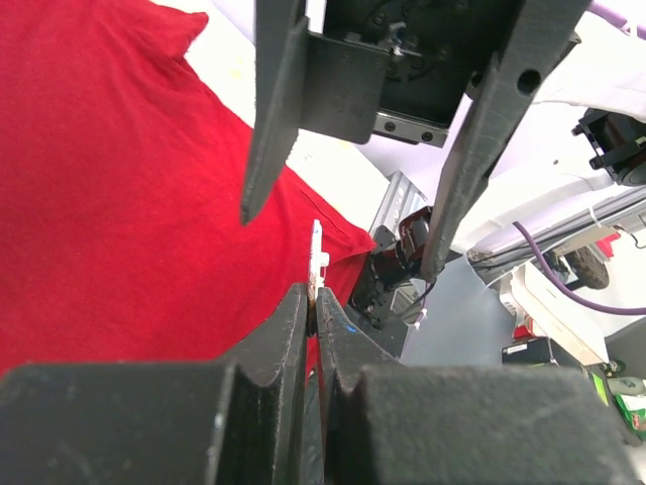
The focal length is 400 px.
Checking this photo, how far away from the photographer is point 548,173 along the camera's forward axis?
45.1cm

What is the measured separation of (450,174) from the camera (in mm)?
163

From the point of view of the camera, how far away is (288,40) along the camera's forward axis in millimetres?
151

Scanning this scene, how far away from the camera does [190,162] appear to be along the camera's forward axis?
514mm

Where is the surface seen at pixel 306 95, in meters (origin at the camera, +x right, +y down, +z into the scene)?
(-0.004, -0.075, 0.197)

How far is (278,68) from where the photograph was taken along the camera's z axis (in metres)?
0.15

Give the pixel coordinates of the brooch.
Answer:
(315, 265)

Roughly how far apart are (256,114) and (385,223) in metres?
0.60

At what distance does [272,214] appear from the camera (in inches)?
22.17

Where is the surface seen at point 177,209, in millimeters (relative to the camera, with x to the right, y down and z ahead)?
(-164, -43, 469)

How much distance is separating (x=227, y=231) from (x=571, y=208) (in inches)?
26.01

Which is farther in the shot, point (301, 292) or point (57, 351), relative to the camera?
point (57, 351)

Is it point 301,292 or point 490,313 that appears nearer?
point 301,292

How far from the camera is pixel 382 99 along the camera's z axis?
0.20m

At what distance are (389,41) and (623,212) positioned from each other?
0.74m

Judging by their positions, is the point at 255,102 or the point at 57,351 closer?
the point at 255,102

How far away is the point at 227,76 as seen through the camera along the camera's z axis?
649mm

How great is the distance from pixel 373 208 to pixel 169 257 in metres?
0.41
